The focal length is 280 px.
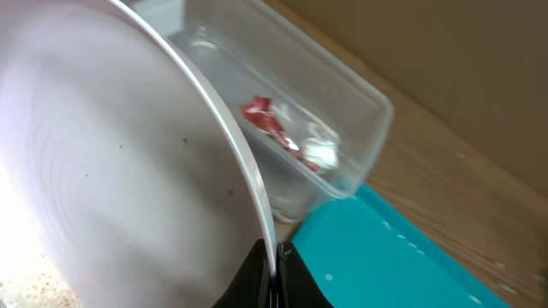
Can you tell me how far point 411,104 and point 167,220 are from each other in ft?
1.932

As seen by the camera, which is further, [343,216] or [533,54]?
[533,54]

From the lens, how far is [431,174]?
1.619 ft

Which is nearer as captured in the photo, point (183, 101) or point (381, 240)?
point (183, 101)

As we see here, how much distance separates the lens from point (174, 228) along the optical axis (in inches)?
4.76

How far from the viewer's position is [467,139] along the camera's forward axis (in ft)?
1.963

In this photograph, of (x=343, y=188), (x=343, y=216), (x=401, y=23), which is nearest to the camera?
(x=343, y=188)

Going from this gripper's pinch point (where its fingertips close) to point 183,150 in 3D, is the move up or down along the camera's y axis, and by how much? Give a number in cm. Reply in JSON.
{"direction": "up", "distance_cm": 3.6}

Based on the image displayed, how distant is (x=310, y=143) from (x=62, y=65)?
0.276 m

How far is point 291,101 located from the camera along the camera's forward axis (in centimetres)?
44.5

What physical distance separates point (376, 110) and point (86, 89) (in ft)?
1.116

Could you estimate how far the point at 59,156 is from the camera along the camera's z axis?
0.133m

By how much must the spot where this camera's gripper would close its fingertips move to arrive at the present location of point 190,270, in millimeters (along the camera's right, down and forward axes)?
(-35, 17, 25)

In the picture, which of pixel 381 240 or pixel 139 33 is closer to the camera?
pixel 139 33

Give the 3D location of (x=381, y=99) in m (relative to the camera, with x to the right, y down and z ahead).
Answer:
(0.141, -0.073, 0.366)

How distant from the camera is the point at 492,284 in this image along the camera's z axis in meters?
0.415

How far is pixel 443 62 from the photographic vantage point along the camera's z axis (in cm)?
53.2

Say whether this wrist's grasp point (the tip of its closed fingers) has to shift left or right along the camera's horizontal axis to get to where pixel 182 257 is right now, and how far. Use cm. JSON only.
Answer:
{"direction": "left", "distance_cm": 3.9}

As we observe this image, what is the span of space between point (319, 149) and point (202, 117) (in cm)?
26.7

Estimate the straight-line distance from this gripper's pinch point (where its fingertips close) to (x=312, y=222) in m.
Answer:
0.261

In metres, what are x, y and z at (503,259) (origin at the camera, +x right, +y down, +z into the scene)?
(0.378, 0.172, 0.453)

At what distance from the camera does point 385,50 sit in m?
0.570

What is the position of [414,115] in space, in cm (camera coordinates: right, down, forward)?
(29.0, -8.1, 57.0)

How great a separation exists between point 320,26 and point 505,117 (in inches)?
16.23

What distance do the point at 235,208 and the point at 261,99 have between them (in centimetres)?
28.3

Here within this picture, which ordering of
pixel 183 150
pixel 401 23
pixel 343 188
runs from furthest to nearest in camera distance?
1. pixel 401 23
2. pixel 343 188
3. pixel 183 150

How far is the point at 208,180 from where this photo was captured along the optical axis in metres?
0.109
